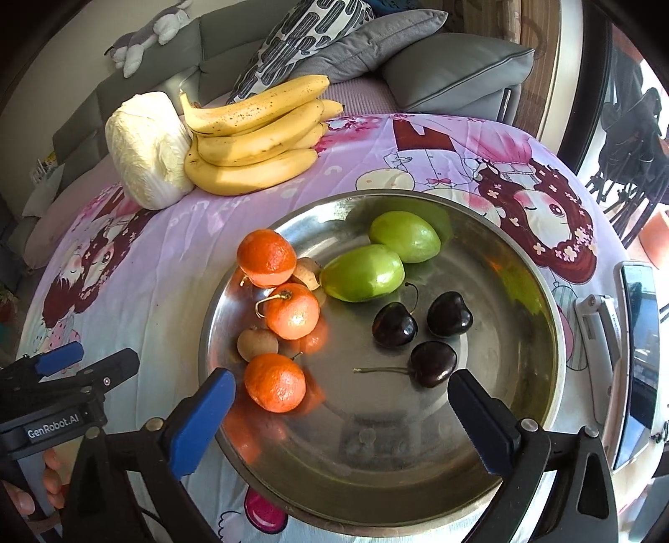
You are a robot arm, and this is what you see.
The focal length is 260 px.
width of the green fruit at column 368, row 272 in scene (cm): 3
depth at the green fruit at column 368, row 272 (cm): 16
max dimension of the green fruit at column 368, row 272 (cm): 5
depth to the round steel tray (cm): 13
